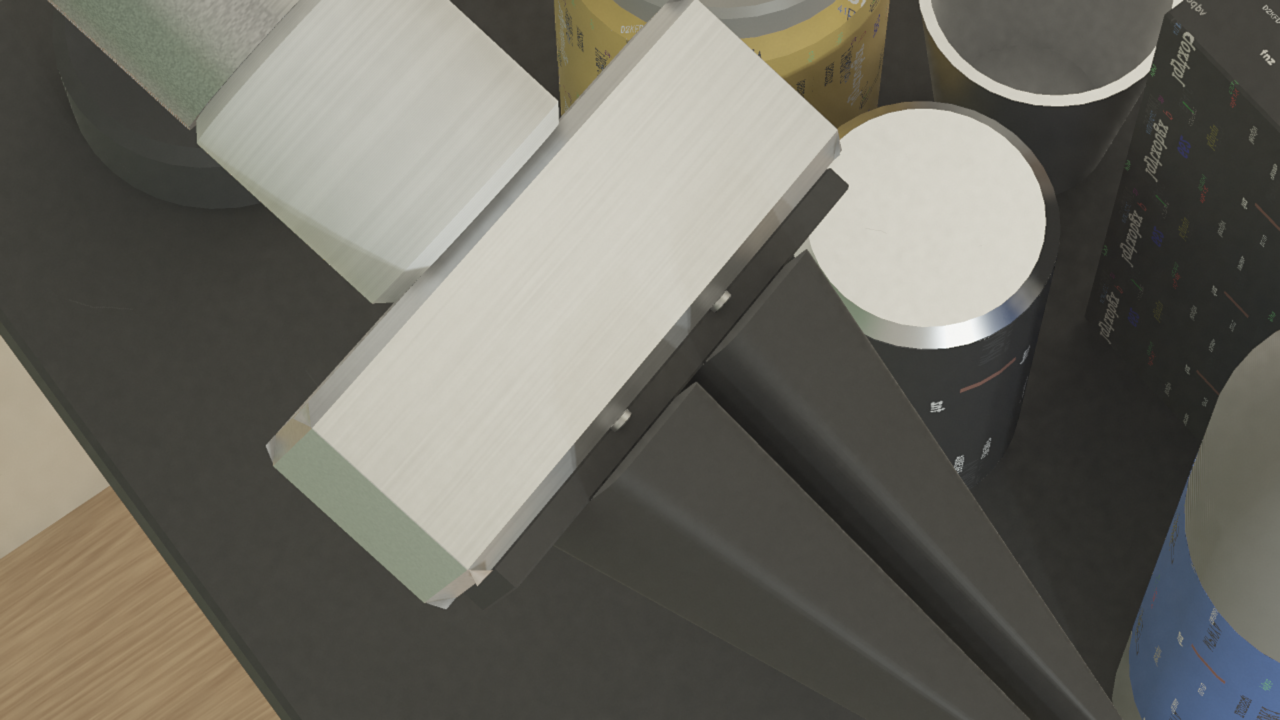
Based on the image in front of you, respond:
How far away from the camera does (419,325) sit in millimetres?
692

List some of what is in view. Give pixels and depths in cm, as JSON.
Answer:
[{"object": "cup", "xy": [1046, 65], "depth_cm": 104.4}]

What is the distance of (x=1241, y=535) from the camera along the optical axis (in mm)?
795

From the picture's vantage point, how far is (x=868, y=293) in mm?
891

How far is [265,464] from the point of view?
39.60 inches

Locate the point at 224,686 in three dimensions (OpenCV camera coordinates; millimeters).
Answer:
(-216, 169, 1924)

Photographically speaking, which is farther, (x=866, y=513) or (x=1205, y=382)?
(x=1205, y=382)

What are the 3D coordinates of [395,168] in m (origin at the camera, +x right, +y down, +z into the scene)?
(-0.046, -0.036, 0.691)

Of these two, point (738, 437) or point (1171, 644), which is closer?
point (738, 437)

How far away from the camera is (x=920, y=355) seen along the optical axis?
893 millimetres

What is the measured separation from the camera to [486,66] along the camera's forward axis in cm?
70.1

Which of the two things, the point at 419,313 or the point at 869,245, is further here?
the point at 869,245

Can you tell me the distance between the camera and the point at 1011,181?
0.901 metres

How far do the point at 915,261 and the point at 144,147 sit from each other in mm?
232

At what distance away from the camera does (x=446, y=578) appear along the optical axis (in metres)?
0.689

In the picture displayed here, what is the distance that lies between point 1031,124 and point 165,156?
0.234 meters

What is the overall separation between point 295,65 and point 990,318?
0.832 feet

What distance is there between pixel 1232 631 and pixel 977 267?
116 millimetres
